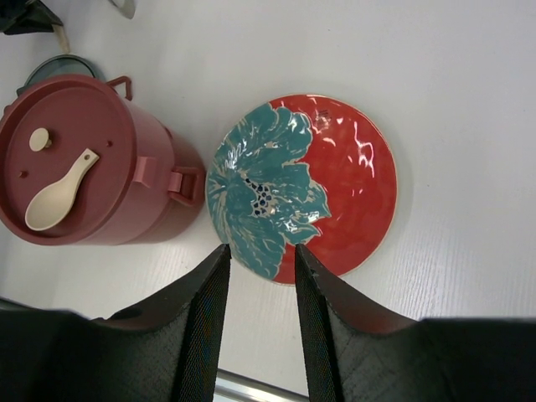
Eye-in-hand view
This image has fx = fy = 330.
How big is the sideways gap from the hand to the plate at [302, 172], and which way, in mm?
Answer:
Right: 44 millimeters
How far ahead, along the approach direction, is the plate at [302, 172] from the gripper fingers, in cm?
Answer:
~19.1 centimeters
